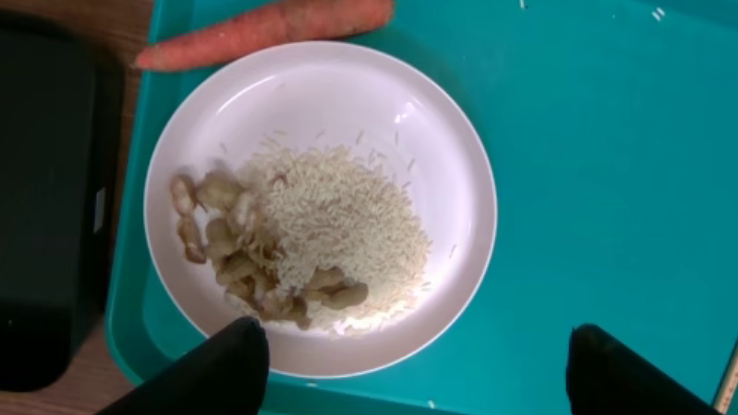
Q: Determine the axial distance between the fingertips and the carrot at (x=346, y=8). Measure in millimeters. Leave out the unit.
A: 175
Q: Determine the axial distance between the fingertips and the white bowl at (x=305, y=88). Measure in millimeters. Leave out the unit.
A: 181
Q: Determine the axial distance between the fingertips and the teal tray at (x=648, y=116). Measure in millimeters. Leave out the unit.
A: 203
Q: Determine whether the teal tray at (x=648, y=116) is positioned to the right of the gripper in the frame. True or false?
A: true
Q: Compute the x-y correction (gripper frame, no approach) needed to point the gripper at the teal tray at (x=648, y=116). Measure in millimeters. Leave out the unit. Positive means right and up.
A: [135, -26]
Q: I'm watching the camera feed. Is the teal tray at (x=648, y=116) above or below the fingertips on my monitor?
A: above
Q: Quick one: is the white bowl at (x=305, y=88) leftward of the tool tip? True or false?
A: true
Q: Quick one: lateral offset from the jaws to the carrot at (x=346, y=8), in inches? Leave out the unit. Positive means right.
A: -1.4
